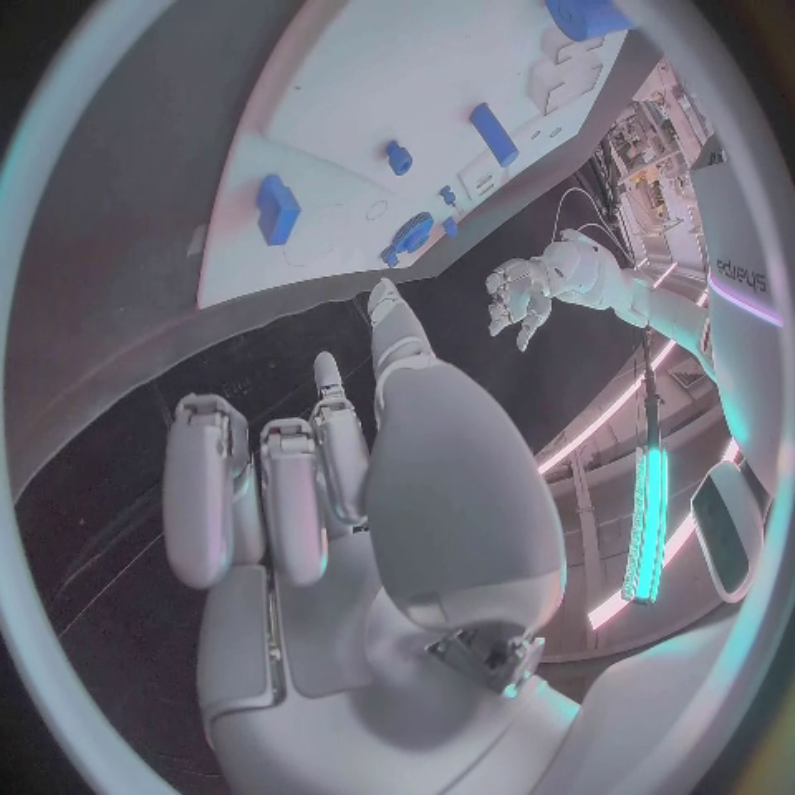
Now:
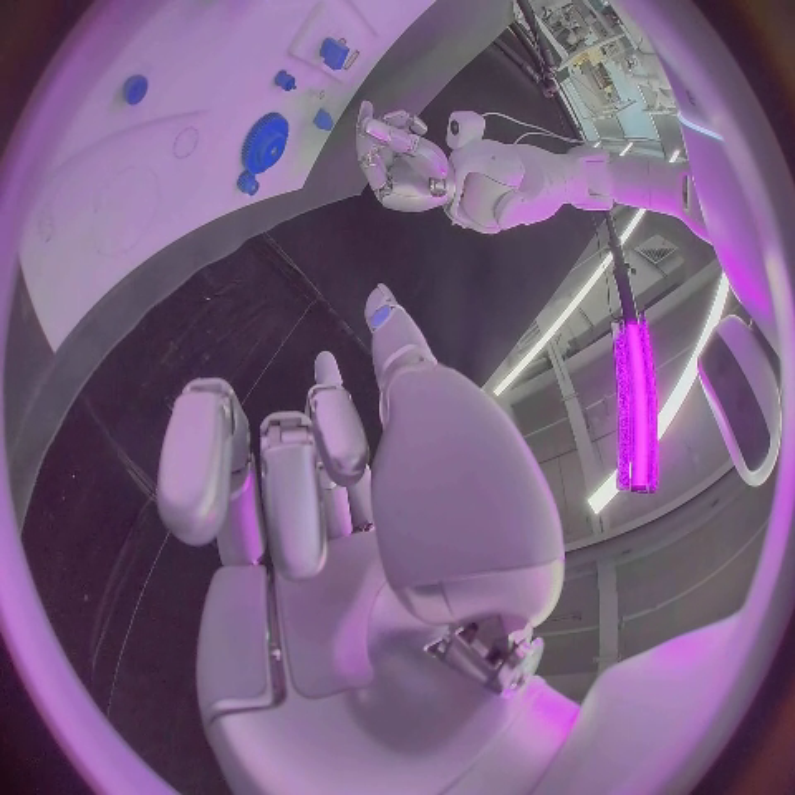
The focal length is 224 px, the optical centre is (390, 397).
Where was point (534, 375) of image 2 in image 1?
[554, 480]
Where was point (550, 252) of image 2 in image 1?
[589, 367]
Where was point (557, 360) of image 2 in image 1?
[578, 470]
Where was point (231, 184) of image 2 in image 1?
[378, 252]
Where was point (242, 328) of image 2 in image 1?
[309, 355]
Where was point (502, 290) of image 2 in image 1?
[541, 395]
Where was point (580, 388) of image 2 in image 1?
[596, 503]
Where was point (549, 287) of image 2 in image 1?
[583, 400]
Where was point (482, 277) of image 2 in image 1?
[525, 378]
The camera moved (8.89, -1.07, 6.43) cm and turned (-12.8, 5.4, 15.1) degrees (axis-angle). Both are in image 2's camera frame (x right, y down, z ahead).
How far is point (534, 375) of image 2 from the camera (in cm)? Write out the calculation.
Match in image 1: (554, 480)
Lens distortion: too large to triangulate
Estimated depth ~ 277.1 cm
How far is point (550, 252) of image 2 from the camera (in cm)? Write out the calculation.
Match in image 1: (589, 367)
Lens distortion: too large to triangulate
Estimated depth ~ 100.0 cm
